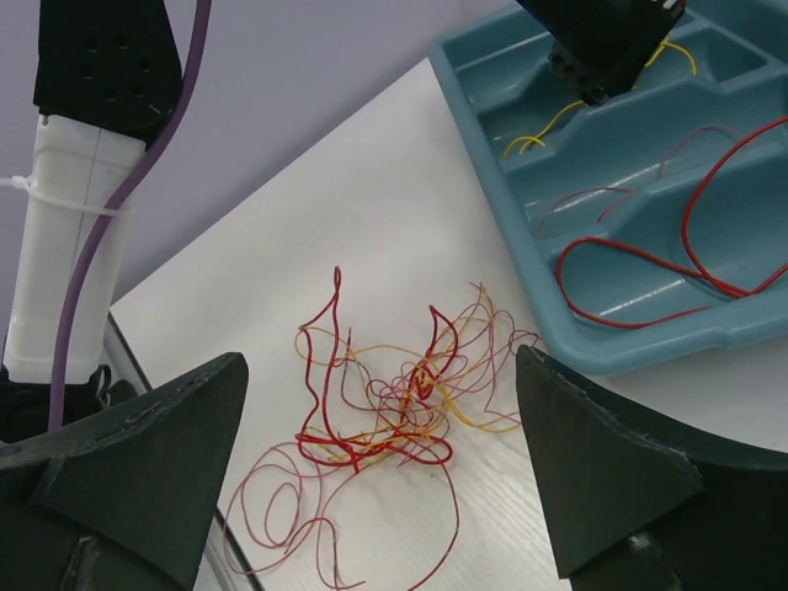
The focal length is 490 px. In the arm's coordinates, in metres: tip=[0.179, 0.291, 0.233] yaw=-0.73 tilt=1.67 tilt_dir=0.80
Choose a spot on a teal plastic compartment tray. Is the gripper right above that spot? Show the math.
Teal plastic compartment tray: at (638, 142)
Where the gripper would land: (513, 571)
Gap right in the image ≈ 0.183 m
Gap up in the image ≈ 0.319 m
Image right, in the arm's axes = (cos(yaw), sin(yaw)) = (cos(-0.73), sin(-0.73)) = (0.745, -0.667)
Image up, in the arm's axes = (-sin(yaw), cos(yaw)) = (0.667, 0.745)
Move = gap right · image right + gap up · image up = 0.183 · (0.745, -0.667) + 0.319 · (0.667, 0.745) = (0.349, 0.116) m
Target = tip + move = (0.179, 0.291) + (0.349, 0.116) = (0.528, 0.407) m
Length of the move = √(0.349² + 0.116²) = 0.368 m
Lined up (within 0.02 m)? 0.368 ≥ 0.02, so no
